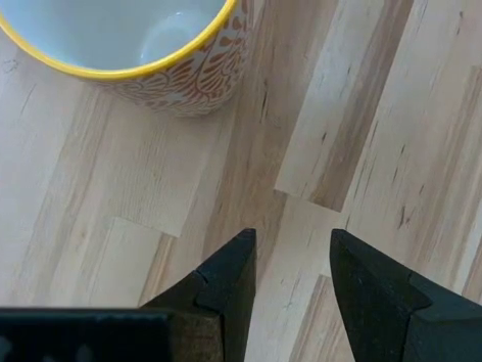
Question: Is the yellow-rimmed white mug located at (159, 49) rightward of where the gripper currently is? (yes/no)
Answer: no

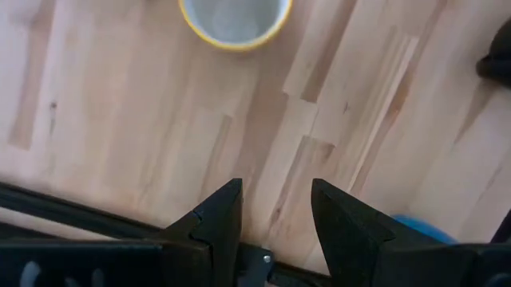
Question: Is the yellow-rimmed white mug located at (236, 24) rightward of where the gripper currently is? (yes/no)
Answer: no

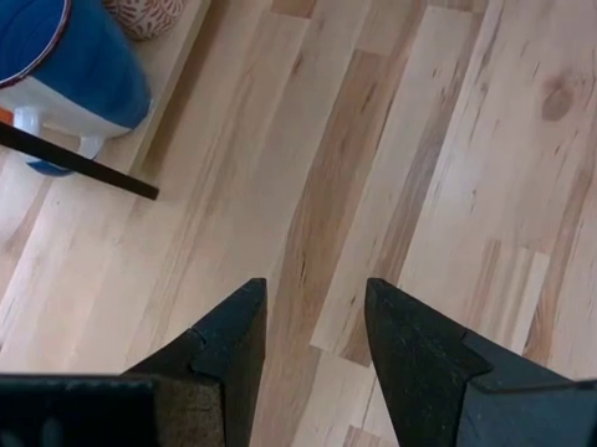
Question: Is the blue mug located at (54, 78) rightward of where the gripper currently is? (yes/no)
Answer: no

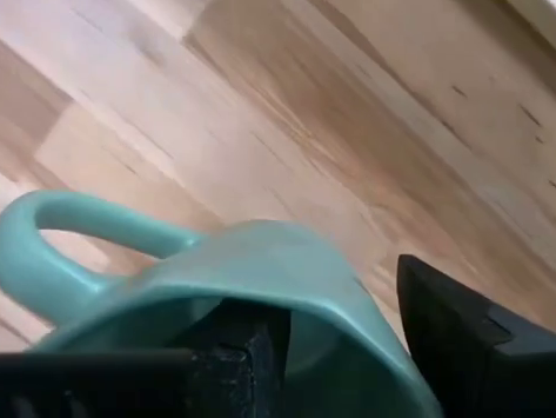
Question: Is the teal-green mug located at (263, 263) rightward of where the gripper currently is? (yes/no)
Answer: no

